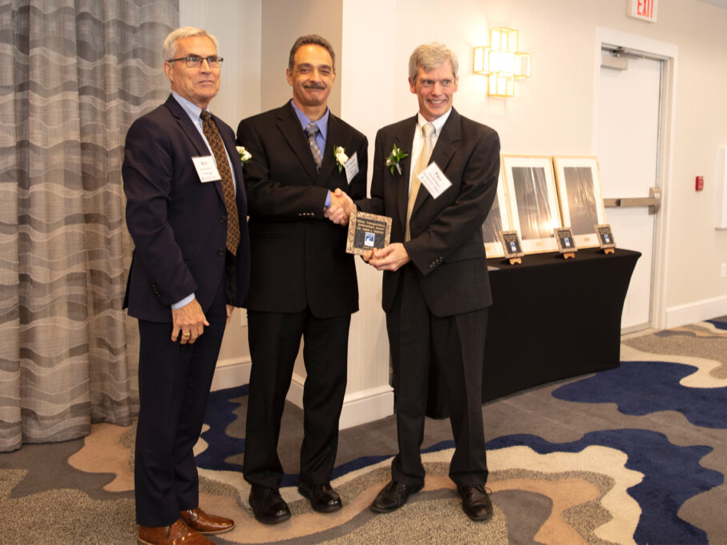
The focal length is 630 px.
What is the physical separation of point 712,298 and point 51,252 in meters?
5.65

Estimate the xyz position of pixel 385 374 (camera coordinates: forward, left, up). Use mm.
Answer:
(3535, -125, -571)

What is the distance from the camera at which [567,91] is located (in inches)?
179

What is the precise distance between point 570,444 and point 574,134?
248 cm

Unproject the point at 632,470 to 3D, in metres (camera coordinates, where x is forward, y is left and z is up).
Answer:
(2.82, -1.20, -0.88)

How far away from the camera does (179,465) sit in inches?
85.9

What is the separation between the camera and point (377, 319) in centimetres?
347

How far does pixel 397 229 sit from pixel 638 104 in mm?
3651

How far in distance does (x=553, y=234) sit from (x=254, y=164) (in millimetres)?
2640

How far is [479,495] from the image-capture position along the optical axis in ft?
8.05

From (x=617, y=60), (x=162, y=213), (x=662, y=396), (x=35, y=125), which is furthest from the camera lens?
(x=617, y=60)

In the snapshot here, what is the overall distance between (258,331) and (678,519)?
175 cm

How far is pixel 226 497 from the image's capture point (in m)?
2.58

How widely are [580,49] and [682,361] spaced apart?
7.75 ft

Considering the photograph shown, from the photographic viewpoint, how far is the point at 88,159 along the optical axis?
3.11 metres

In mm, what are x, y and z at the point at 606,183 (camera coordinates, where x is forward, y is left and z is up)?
(5028, -1936, 711)

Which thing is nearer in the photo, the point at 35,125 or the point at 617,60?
the point at 35,125

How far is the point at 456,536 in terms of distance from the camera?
2286 mm

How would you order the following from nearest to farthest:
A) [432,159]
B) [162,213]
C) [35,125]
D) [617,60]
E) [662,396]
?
1. [162,213]
2. [432,159]
3. [35,125]
4. [662,396]
5. [617,60]

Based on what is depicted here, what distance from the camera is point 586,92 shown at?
15.3ft

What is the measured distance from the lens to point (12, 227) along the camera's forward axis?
9.40 ft

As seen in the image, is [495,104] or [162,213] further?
[495,104]

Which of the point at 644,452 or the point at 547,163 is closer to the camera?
the point at 644,452
